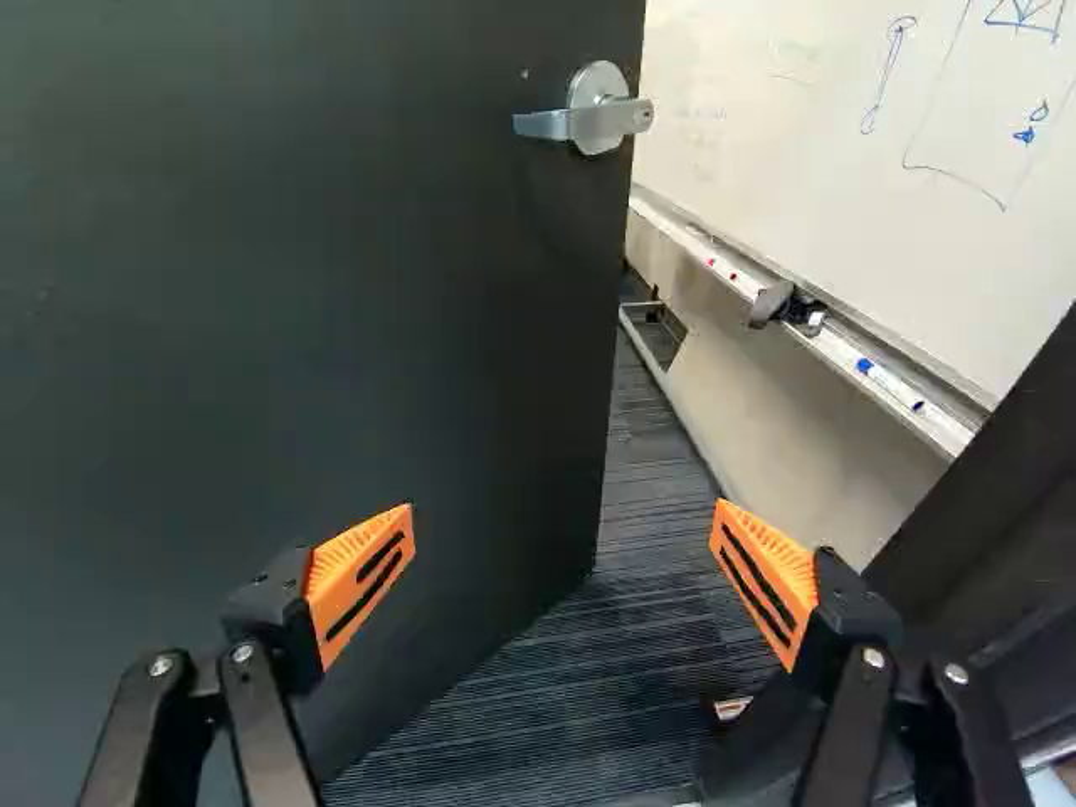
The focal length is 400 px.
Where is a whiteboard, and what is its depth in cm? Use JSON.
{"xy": [841, 116], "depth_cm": 66.2}
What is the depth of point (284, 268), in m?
0.332
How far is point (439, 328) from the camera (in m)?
0.454
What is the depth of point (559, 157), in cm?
45.3
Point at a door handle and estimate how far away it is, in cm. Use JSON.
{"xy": [597, 110], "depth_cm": 38.0}
